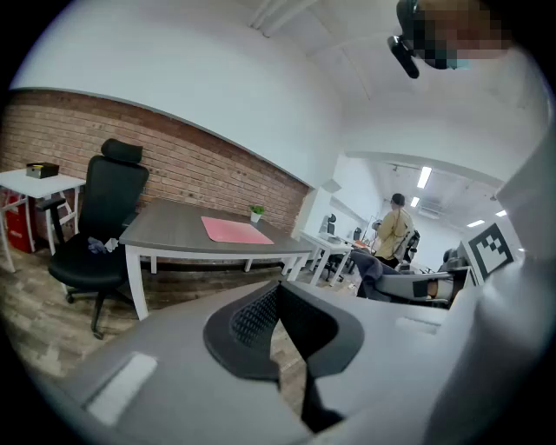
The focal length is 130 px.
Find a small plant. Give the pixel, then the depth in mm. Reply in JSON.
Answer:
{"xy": [256, 212], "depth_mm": 1339}

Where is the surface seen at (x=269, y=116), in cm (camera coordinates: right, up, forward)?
(-10.3, 105.0, 113.7)

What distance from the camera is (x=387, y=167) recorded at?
10.590ft

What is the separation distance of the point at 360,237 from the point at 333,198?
279.5cm

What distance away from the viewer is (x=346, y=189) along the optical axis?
2525mm

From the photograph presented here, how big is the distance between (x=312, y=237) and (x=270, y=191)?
2.645ft

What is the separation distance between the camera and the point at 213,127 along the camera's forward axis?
0.88 metres

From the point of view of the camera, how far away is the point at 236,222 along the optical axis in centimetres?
107.4

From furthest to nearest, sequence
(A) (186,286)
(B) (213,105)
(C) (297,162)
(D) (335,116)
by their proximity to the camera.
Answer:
1. (D) (335,116)
2. (C) (297,162)
3. (A) (186,286)
4. (B) (213,105)

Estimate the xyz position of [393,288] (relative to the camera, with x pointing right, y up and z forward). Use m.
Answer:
(0.147, -0.090, 0.125)

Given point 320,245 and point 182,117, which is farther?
point 320,245

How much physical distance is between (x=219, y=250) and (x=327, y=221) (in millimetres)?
2285

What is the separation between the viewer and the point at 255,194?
58.69 inches

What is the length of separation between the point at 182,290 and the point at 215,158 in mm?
1279

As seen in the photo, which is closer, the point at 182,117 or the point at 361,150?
the point at 182,117

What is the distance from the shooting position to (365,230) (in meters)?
4.30

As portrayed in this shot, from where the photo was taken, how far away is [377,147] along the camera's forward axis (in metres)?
1.39

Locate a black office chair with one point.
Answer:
(104, 227)

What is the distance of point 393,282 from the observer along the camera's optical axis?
0.13 m
